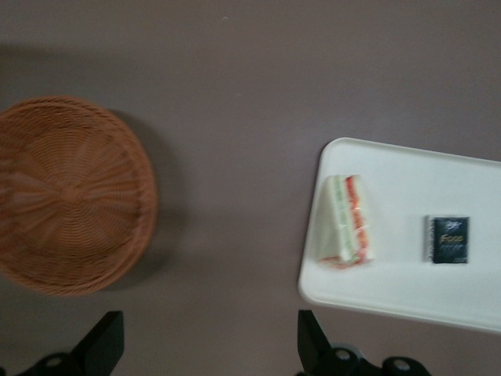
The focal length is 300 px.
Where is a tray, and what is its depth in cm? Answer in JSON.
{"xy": [470, 293], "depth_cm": 47.6}
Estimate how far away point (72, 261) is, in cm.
47.2
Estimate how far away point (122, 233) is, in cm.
47.3
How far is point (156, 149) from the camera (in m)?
0.484
